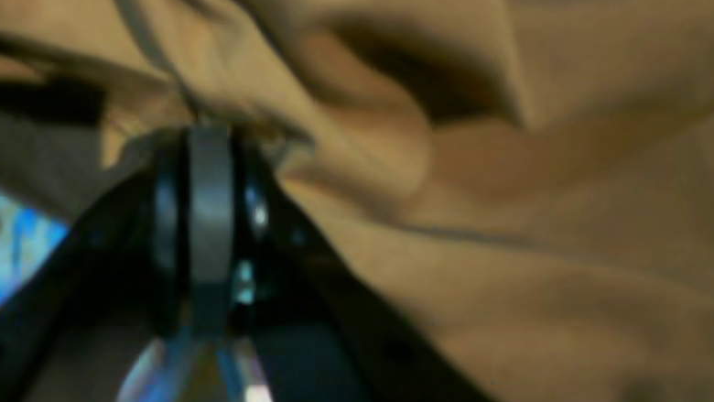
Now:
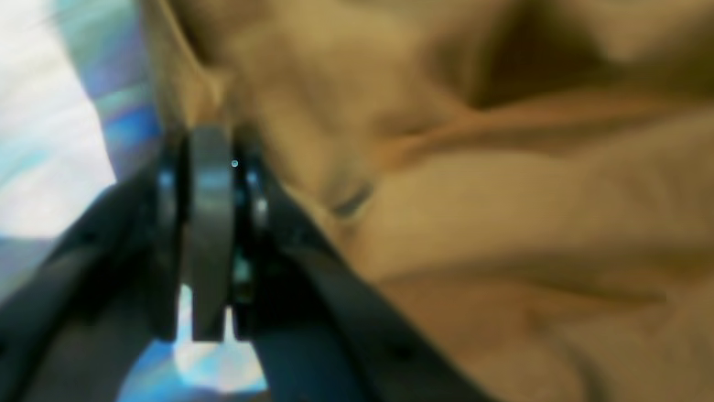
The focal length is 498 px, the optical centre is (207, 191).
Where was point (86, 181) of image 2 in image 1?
out of view
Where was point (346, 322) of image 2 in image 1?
on the gripper
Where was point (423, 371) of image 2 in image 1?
on the gripper
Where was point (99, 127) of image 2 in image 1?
out of view
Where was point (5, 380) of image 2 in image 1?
on the gripper
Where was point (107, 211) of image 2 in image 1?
on the gripper
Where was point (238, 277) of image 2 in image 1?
on the gripper
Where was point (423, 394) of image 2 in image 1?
on the gripper
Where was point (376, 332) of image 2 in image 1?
on the gripper
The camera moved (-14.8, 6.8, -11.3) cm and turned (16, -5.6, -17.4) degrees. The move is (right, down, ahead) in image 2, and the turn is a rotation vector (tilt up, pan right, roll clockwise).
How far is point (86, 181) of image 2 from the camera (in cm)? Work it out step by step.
Match in image 1: out of view, so can't triangulate
Estimated depth: about 18.9 cm
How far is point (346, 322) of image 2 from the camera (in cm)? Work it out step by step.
Match in image 1: it moves with the camera, so can't triangulate
Estimated depth: about 6.7 cm
